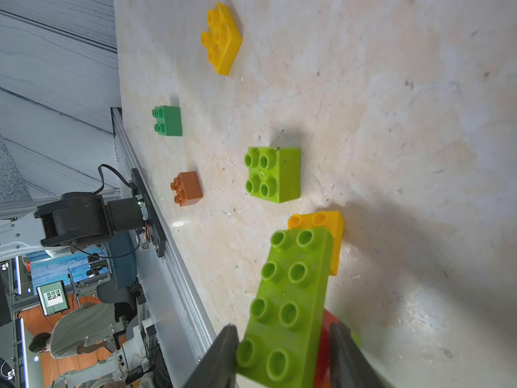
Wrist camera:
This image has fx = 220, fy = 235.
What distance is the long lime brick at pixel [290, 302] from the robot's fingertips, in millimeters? Distance from the claw tips to the long lime brick at pixel [290, 302] is estimated at 17 millimeters.
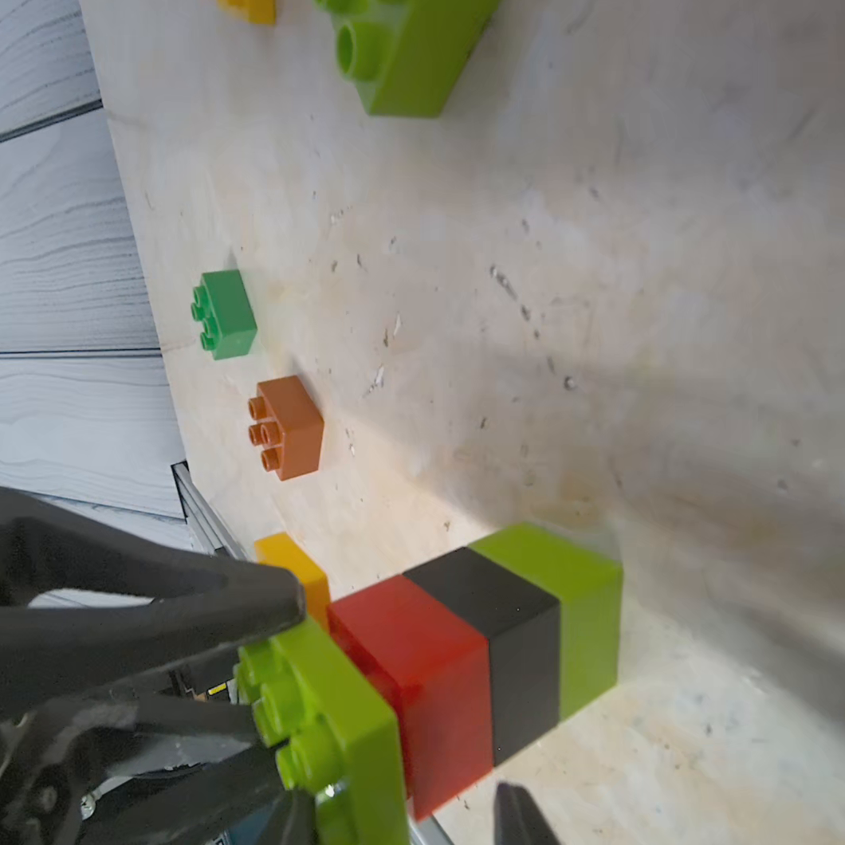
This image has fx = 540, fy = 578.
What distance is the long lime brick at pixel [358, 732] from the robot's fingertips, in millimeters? Distance from the claw tips to the long lime brick at pixel [358, 732] is estimated at 22 millimeters.
